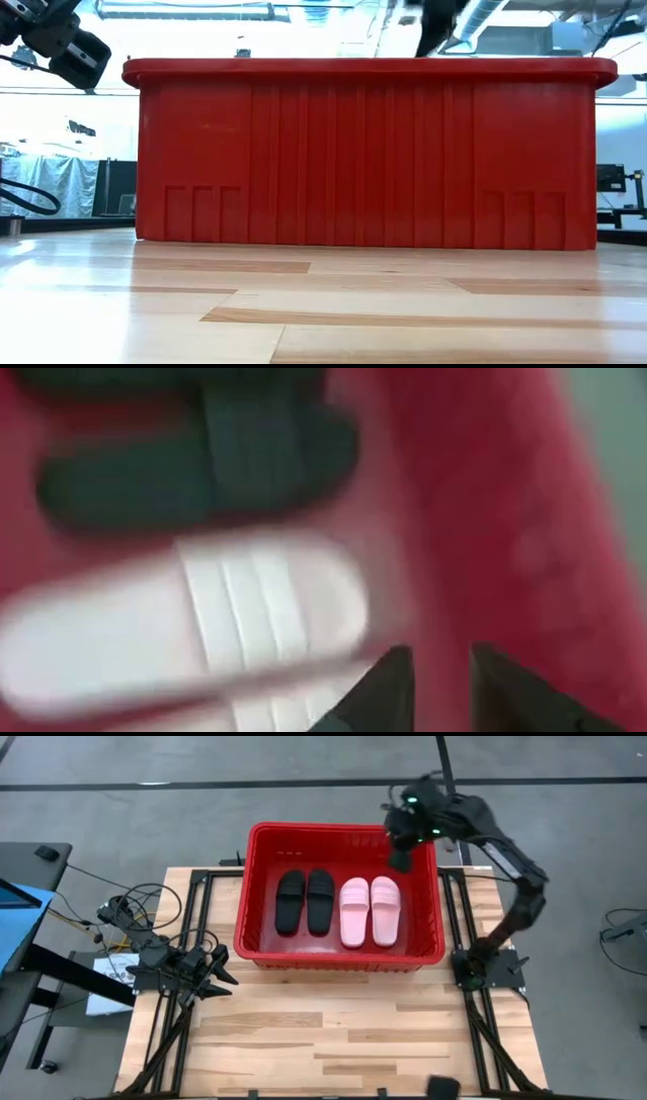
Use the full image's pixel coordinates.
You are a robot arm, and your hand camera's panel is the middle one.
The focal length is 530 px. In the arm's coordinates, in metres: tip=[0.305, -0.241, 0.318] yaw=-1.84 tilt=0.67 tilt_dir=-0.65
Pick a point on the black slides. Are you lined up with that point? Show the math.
Black slides: at (197, 473)
Going straight down, the gripper lands at: (292, 696)
Offset right in the image ~ -0.078 m
Offset up in the image ~ 0.156 m
Image right, in the arm's axes = (cos(yaw), sin(yaw)) = (cos(-1.84), sin(-1.84)) = (-0.266, -0.964)
Image up, in the arm's axes = (-sin(yaw), cos(yaw)) = (0.964, -0.266)
Move = offset right * image right + offset up * image up = -0.078 * (-0.266, -0.964) + 0.156 * (0.964, -0.266) = (0.171, 0.034) m
Target = tip + move = (0.305, -0.241) + (0.171, 0.034) = (0.476, -0.207) m
Distance to move = sqrt(0.171**2 + 0.034**2) = 0.174 m
Lined up (within 0.02 m)? 0.174 >= 0.02, so no
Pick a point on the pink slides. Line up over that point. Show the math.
Pink slides: at (178, 627)
Going straight down, the gripper lands at: (292, 696)
Offset right in the image ~ -0.082 m
Offset up in the image ~ 0.045 m
Image right, in the arm's axes = (cos(yaw), sin(yaw)) = (cos(-1.84), sin(-1.84)) = (-0.266, -0.964)
Image up, in the arm's axes = (-sin(yaw), cos(yaw)) = (0.964, -0.266)
Move = offset right * image right + offset up * image up = -0.082 * (-0.266, -0.964) + 0.045 * (0.964, -0.266) = (0.065, 0.067) m
Target = tip + move = (0.305, -0.241) + (0.065, 0.067) = (0.370, -0.174) m
Distance to move = sqrt(0.065**2 + 0.067**2) = 0.093 m
Already lined up (within 0.02 m)? 0.093 >= 0.02, so no
